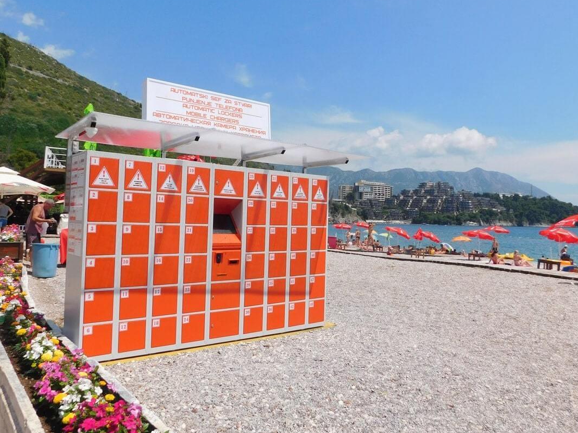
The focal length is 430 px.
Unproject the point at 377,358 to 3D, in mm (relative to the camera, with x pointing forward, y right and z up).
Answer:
(5838, 1194, -1917)

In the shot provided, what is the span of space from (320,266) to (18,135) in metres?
58.7

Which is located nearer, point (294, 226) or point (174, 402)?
point (174, 402)

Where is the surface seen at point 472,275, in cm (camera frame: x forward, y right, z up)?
(1580, 678, -217)

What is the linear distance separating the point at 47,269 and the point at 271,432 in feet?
30.7

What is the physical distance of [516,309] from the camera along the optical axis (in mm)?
9606

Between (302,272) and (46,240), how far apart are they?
15.0m

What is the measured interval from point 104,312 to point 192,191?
75.6 inches

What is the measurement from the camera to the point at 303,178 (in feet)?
24.3

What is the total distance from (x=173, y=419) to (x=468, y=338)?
510 cm

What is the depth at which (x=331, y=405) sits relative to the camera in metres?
4.32

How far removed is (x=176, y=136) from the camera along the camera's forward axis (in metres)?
6.31

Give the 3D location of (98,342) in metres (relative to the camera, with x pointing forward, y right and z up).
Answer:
(5.44, -2.35, -1.55)

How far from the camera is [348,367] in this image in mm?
5455

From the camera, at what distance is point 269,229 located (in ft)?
22.9

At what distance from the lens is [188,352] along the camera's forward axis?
5.96 m

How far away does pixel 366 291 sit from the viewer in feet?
39.0

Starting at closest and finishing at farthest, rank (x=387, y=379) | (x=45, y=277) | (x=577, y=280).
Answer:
(x=387, y=379) < (x=45, y=277) < (x=577, y=280)

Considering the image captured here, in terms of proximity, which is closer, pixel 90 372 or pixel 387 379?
pixel 90 372

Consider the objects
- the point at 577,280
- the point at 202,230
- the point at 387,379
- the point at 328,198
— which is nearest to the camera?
the point at 387,379

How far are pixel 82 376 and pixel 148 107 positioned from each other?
4302 millimetres

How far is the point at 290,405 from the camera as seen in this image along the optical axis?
4292mm
